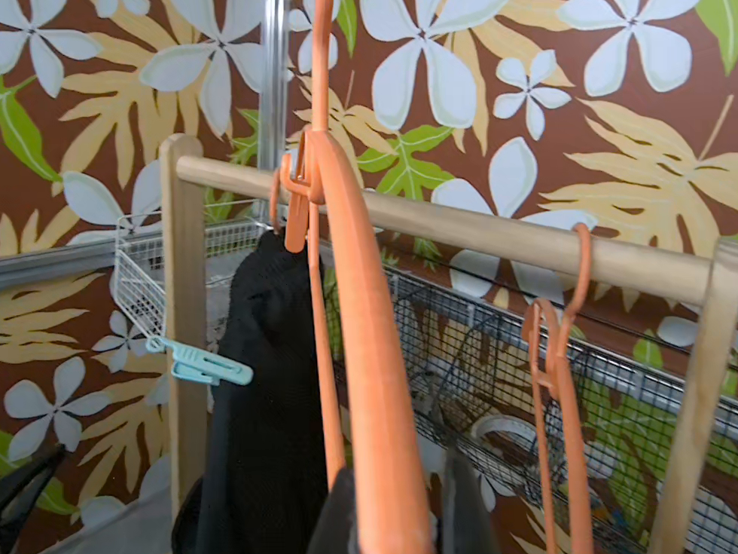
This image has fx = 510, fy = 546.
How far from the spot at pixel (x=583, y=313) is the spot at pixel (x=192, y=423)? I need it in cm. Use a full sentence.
The vector from the spot at pixel (x=192, y=423) to the spot at pixel (x=583, y=313) has a length of 50.0 cm.
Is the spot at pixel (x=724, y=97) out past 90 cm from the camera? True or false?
false
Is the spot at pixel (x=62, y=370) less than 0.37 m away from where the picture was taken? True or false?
false
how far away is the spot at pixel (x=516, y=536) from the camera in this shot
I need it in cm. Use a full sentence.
The spot at pixel (x=516, y=536) is at a depth of 75.3 cm.
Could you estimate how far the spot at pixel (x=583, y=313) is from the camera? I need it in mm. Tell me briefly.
The depth of the spot at pixel (x=583, y=313) is 608 mm.
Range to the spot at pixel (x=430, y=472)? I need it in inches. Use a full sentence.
Seen from the camera, the spot at pixel (x=430, y=472) lies at a depth of 33.1 in.
